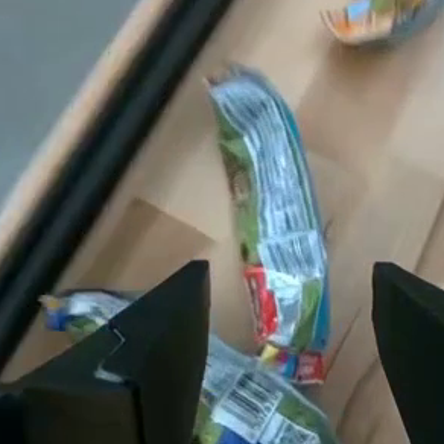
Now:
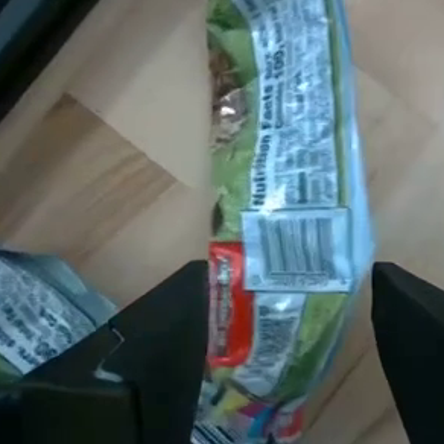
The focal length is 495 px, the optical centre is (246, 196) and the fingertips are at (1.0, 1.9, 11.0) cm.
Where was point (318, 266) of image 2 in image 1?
[305, 265]
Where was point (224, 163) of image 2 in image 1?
[242, 218]
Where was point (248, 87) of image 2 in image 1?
[248, 171]
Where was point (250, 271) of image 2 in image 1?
[268, 278]
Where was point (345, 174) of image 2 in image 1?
[310, 207]
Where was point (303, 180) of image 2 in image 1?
[287, 216]
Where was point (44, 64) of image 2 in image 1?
[121, 182]
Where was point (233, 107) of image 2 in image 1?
[241, 184]
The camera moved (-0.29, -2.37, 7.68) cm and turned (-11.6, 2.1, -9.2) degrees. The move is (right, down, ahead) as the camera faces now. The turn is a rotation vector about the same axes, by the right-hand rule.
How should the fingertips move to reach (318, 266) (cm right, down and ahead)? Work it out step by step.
Same point in image 1: (305, 265)
Lens distortion: small
Without the rotation = (305, 265) rotated by (11.6, -2.1, 9.2) degrees = (283, 172)
Disparity in y = 172 - 266 = -94 px
Pixels from centre = 172 - 196 = -24 px
Depth = (focal length * move down - pixels from centre * move ahead) / disparity = (495 * (-2.37) - (-24) * 7.68) / (-94) = (-1173.15 - (-184.32)) / (-94) = -988.83 / (-94) = 10.5 cm
Right of the camera = (x - centre x) * depth / focal length = (318 - 246) * 10.5 / 495 = 1.5 cm
Down from the camera = (y - centre y) * depth / focal length = (266 - 196) * 10.5 / 495 = 1.5 cm
From the fingertips = (right, down, depth) - fingertips = (1.5, 1.5, 10.5) - (1.0, 1.9, 11.0) = (0.5, -0.4, -0.5) cm
If I closed now, would that point be between the fingertips? yes
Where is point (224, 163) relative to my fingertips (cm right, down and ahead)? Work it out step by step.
Same point in image 1: (242, 218)
Lens distortion: small
Without the rotation = (242, 218) rotated by (11.6, -2.1, 9.2) degrees = (228, 115)
Disparity in y = 115 - 163 = -48 px
Pixels from centre = 115 - 196 = -81 px
Depth = (focal length * move down - pixels from centre * move ahead) / disparity = (495 * (-2.37) - (-81) * 7.68) / (-48) = (-1173.15 - (-622.08)) / (-48) = -551.07 / (-48) = 11.5 cm
Right of the camera = (x - centre x) * depth / focal length = (224 - 246) * 11.5 / 495 = -0.5 cm
Down from the camera = (y - centre y) * depth / focal length = (163 - 196) * 11.5 / 495 = -0.8 cm
From the fingertips = (right, down, depth) - fingertips = (-0.5, -0.8, 11.5) - (1.0, 1.9, 11.0) = (-1.5, -2.7, 0.5) cm
If I closed now, would that point be between the fingertips? no
